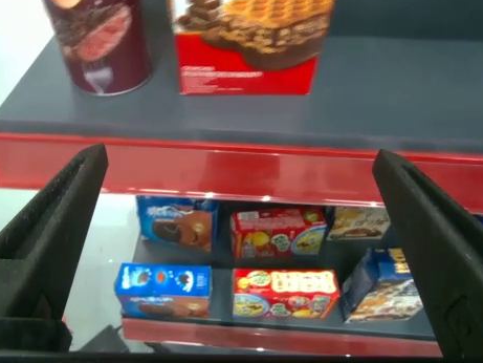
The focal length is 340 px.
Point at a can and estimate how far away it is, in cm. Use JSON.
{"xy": [92, 11], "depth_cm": 20.7}
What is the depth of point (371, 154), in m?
0.222
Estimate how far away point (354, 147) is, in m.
0.226
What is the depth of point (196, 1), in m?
0.199
